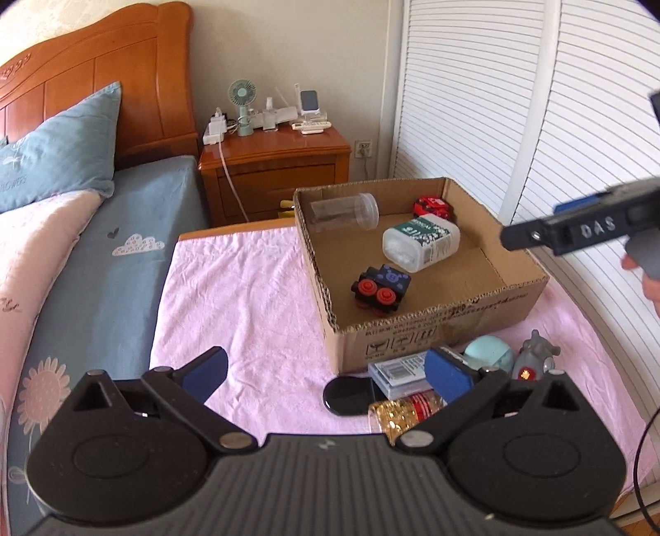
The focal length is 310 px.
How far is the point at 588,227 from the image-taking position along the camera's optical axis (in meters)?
0.13

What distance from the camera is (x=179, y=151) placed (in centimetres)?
93.2

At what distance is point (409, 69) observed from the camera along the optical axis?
3.350 ft

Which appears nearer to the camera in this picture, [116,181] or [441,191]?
[441,191]

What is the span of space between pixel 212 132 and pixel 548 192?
3.357 feet

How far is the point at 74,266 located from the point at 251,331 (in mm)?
533

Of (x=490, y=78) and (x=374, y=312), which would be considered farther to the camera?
(x=490, y=78)

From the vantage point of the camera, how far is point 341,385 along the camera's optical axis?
0.27m

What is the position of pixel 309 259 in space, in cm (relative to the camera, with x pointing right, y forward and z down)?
(-1.7, 31.3, -1.8)

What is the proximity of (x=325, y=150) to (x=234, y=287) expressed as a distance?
0.68 m

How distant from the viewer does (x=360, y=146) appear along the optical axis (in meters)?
1.34

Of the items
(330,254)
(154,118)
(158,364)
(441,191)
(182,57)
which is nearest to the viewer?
(158,364)

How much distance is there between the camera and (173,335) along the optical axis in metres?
0.32

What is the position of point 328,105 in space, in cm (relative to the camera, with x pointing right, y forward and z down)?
(0.9, 117.1, -73.4)

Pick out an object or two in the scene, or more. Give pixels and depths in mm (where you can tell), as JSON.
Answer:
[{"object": "clear jar", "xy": [347, 210]}, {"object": "red toy car", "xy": [433, 206], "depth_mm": 446}, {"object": "cardboard box", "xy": [433, 326], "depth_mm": 268}, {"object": "gold-filled bottle", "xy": [404, 414], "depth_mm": 223}, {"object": "green label", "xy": [423, 240], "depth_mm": 347}, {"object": "small flat box", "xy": [398, 371], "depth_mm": 259}]

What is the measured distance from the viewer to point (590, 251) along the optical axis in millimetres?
454

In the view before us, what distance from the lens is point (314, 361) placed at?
1.002 ft

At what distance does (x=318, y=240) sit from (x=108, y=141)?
2.764ft
